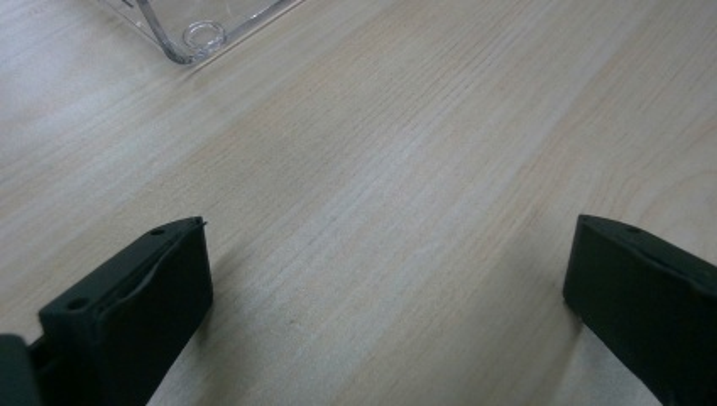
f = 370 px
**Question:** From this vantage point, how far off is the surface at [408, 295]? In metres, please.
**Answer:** 0.103

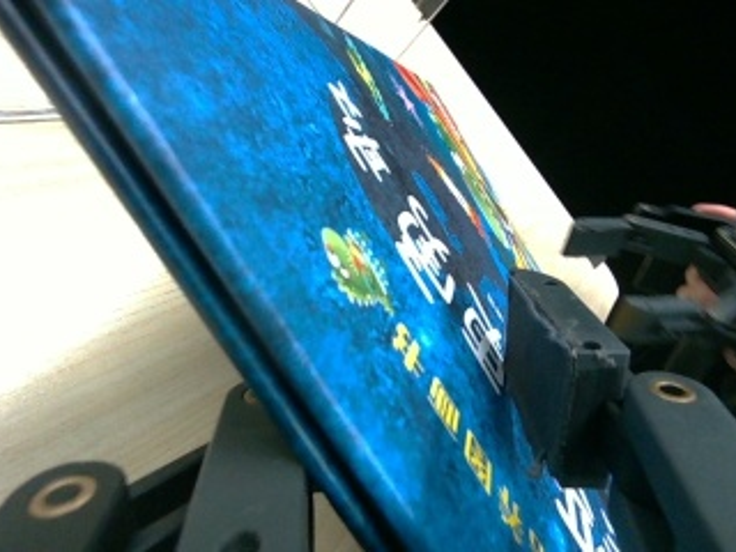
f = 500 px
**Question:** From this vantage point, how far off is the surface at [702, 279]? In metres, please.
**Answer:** 0.291

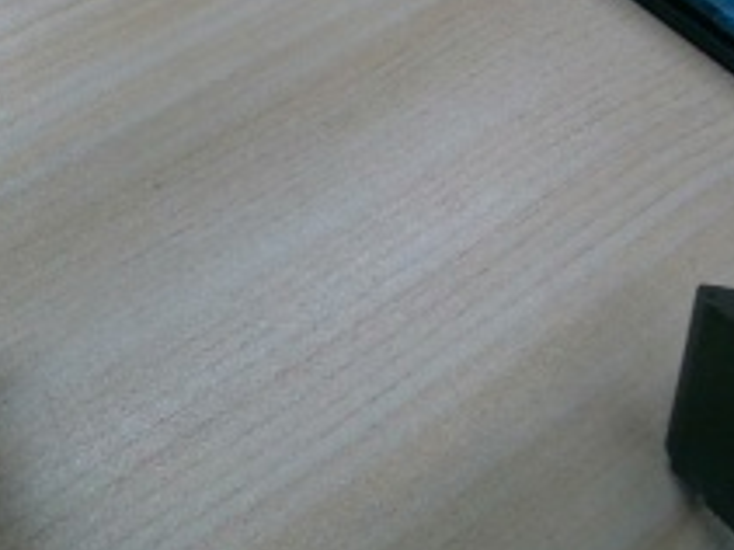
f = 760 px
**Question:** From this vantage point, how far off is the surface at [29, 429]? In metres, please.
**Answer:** 0.097

